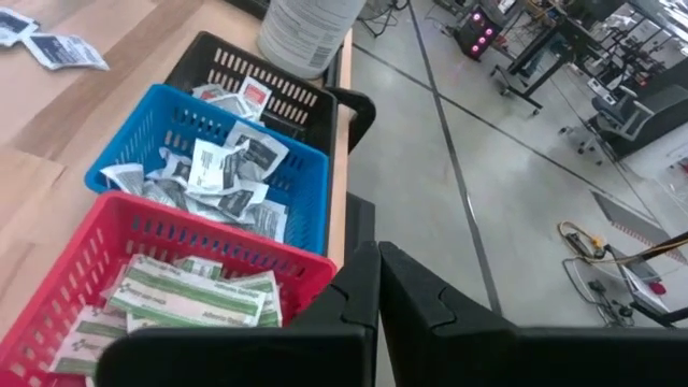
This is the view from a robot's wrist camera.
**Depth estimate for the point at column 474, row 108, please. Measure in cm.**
350.0 centimeters

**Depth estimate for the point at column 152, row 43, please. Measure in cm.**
38.0 centimeters

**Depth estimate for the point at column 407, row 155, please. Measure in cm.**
229.1 centimeters

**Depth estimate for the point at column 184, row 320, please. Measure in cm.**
20.9 centimeters

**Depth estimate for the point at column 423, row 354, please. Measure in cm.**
6.3 centimeters

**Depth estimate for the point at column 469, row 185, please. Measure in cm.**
246.1 centimeters

